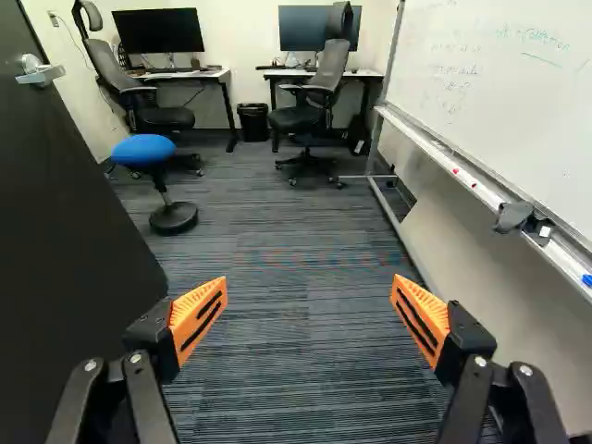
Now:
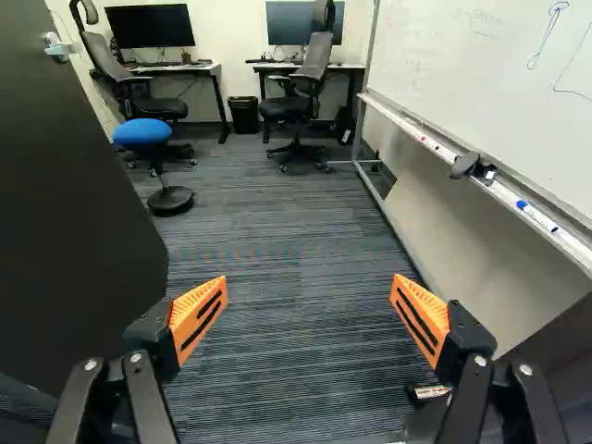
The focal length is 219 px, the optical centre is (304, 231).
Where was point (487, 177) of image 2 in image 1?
[542, 233]
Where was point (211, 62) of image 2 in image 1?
[220, 68]
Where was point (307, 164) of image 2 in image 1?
[318, 177]
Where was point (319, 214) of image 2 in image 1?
[330, 236]
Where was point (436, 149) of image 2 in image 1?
[472, 186]
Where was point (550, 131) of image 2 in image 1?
out of view
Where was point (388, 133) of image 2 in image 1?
[406, 148]
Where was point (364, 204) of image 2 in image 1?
[379, 226]
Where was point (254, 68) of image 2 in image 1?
[265, 76]
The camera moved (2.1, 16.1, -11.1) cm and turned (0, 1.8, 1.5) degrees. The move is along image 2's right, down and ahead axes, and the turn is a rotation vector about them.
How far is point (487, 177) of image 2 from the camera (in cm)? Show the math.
Match in image 1: (542, 233)
Lens distortion: too large to triangulate
Depth ≈ 67.8 cm
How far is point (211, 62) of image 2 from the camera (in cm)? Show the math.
Match in image 1: (220, 68)
Lens distortion: small
Without the rotation = (220, 68) rotated by (0, -1.8, -1.5) degrees = (208, 68)
Disparity in y = 68 − 62 = 6 px, too small to triangulate
Depth ≈ 253.1 cm
